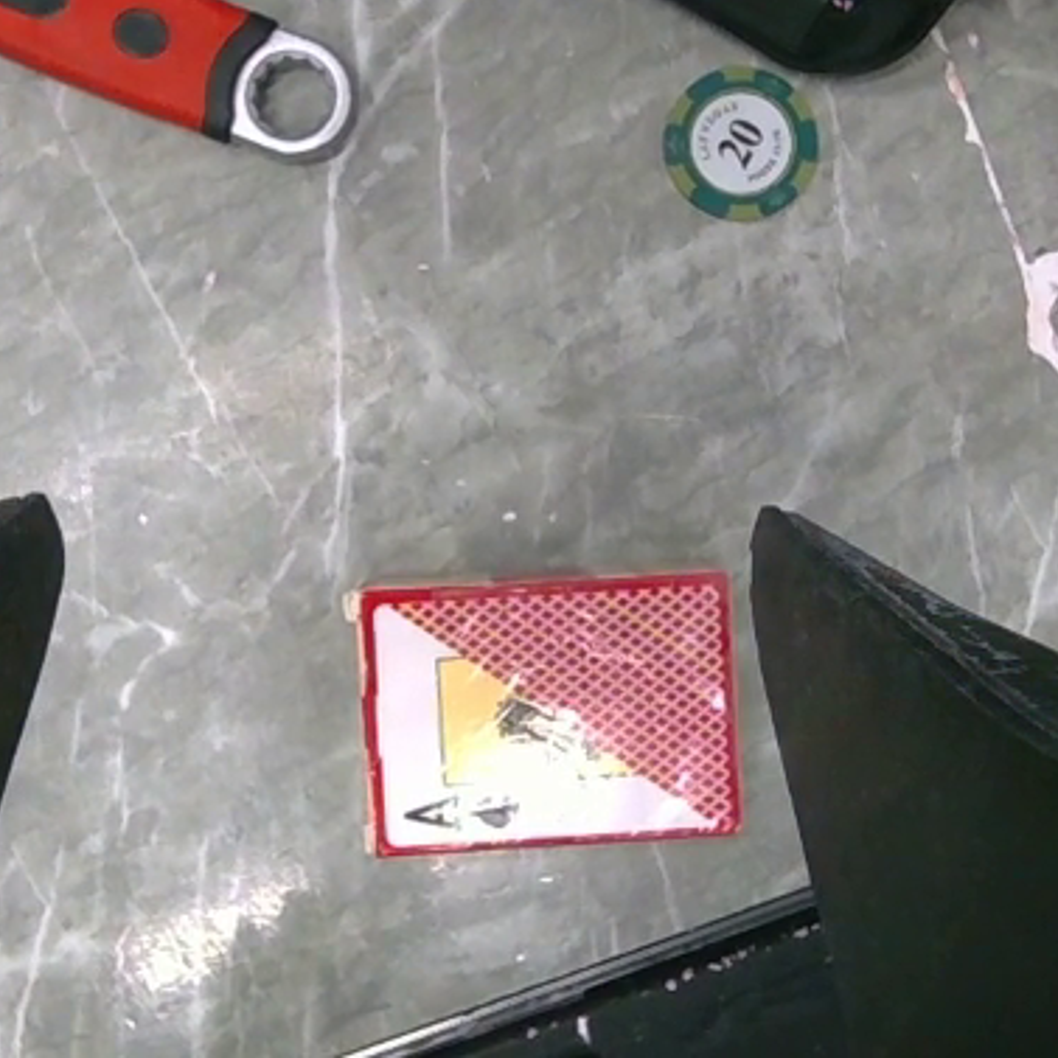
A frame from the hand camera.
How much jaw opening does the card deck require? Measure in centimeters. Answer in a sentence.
I'd put it at 8.9 centimetres.

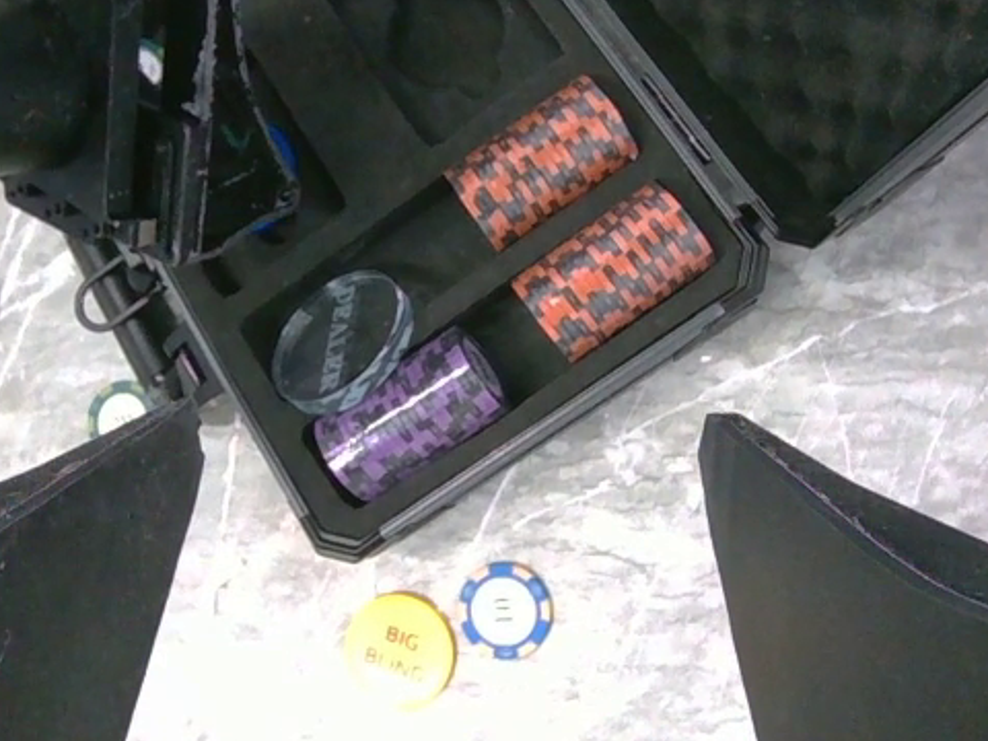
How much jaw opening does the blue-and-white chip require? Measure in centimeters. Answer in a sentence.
I'd put it at 3.8 centimetres.

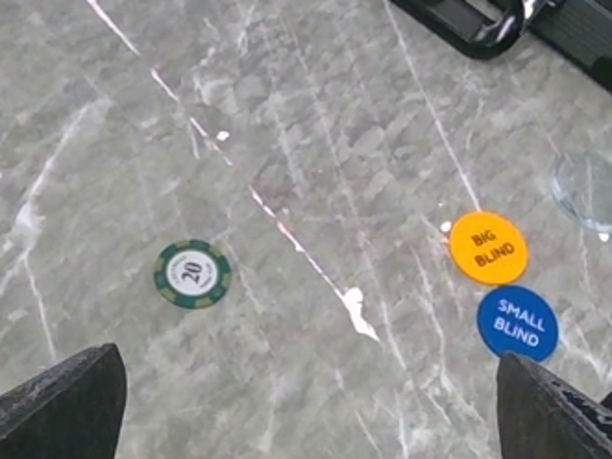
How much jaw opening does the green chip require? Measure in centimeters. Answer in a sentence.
I'd put it at 4.1 centimetres.

